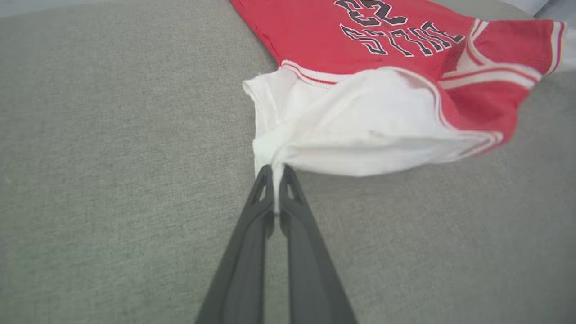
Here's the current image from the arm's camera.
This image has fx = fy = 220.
Prompt: The garment seen at <360, 121> or point <226, 164>, which one's closer?
Response: It's the garment seen at <360, 121>.

Prompt: Point <133, 186> or point <395, 15>, which one's closer?
Response: It's point <133, 186>.

Prompt: Point <117, 173> or point <485, 182>, which one's closer?
Response: It's point <117, 173>.

Prompt: I want to know how far point <105, 110> is from the camera.
Response: Close to 17.6 centimetres.

Prompt: Point <105, 110> from the garment seen at <360, 121>, distance?
Response: They're about 20.0 centimetres apart.

Prompt: Depth reading at point <220, 105>?
Response: I'd estimate 18.9 centimetres.

Prompt: Length of the straight line joining point <226, 164> and point <485, 182>?
Response: Roughly 22.7 centimetres in a straight line.

